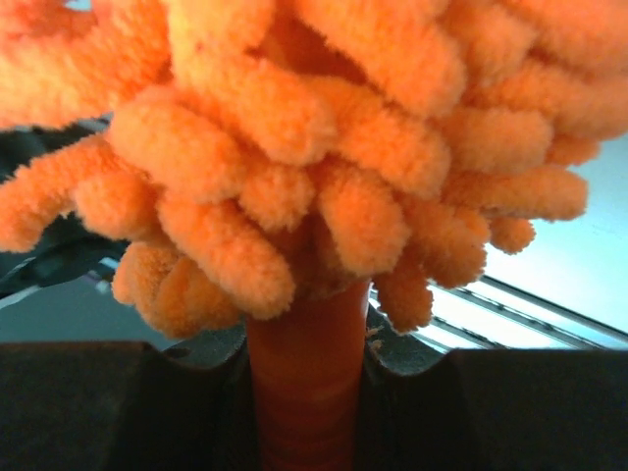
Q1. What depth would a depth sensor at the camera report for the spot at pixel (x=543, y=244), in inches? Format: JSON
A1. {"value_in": 10.3}

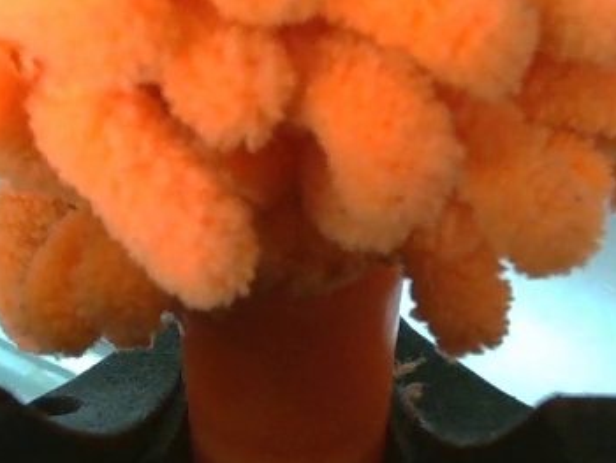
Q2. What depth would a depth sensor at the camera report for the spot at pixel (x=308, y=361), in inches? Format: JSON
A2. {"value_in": 2.9}

